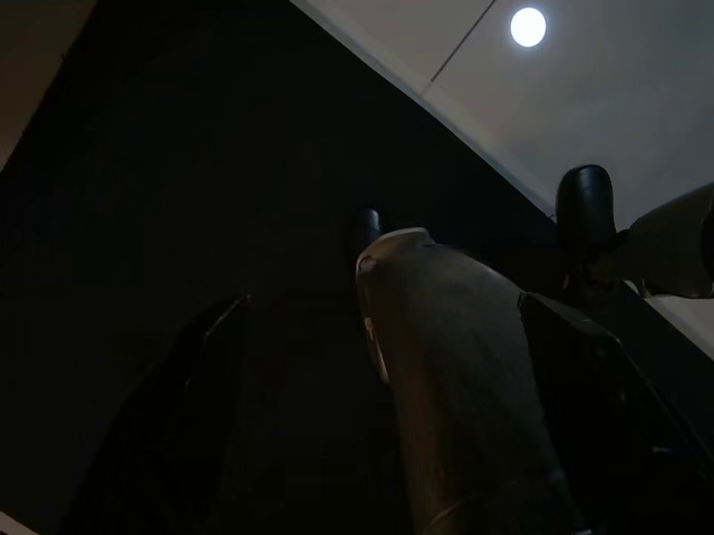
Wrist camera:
Q1. camera to the spot at (435, 388) distance pls
(Unit: cm) Roughly is fine. Tell me briefly.
A1. I'd say 12 centimetres.

Q2. Do you think the spot at (287, 190) or the spot at (473, 341) is closer to the camera? Tell me briefly.
A2. The spot at (473, 341) is the nearer one.

Q3. please estimate depth for the spot at (271, 216)
(Unit: cm) Roughly is fine. Tell me briefly.
A3. Around 57 centimetres.

Q4. Is the gap between the camera and the spot at (658, 334) smaller than 30 centimetres?
A4. Nope

Q5. From the camera's point of view, is the spot at (85, 213) more than 24 centimetres away?
A5. Yep

